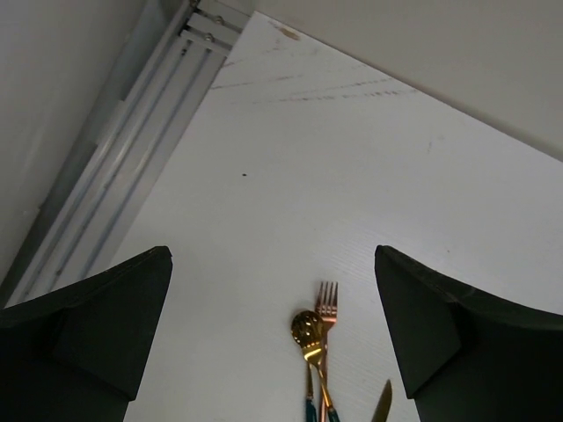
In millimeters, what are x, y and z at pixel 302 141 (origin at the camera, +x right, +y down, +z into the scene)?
(24, -97, 448)

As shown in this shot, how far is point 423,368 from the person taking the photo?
0.099 meters

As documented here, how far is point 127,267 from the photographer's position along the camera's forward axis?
0.382ft

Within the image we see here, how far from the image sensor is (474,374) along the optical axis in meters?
0.072

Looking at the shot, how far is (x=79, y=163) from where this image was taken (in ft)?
1.606

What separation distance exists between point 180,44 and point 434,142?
0.373 m

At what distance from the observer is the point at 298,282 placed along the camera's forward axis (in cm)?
42.3

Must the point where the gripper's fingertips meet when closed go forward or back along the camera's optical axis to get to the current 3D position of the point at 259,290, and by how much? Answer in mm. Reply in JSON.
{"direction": "forward", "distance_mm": 270}

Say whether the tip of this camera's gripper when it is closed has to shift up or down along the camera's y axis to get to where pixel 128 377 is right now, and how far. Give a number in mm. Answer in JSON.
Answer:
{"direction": "down", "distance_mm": 37}

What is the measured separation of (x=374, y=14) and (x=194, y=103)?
24.6cm

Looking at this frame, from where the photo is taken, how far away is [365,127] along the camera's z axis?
0.453 meters

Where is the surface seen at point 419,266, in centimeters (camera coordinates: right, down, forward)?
(4.5, 1.7, 11.4)

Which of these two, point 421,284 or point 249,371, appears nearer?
point 421,284

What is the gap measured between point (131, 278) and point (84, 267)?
0.375 metres

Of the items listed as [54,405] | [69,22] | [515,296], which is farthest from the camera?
[515,296]

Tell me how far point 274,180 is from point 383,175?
0.141 m

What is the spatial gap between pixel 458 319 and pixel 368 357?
0.372 metres

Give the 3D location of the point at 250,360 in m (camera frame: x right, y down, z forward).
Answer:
(-0.040, 0.172, 0.408)

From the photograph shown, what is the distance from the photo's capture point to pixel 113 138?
0.463 metres

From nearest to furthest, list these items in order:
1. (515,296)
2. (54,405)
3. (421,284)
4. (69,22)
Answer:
1. (54,405)
2. (421,284)
3. (69,22)
4. (515,296)

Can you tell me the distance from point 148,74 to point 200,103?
0.292ft

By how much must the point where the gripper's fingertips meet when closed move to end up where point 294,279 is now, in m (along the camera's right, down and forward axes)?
(0.018, 0.061, 0.274)

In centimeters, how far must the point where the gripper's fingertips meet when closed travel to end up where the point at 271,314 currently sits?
28.6

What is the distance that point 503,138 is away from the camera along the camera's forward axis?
1.508ft

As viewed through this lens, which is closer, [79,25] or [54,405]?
[54,405]

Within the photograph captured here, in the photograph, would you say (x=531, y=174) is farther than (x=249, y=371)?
Yes

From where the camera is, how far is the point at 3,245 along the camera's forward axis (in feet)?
1.416
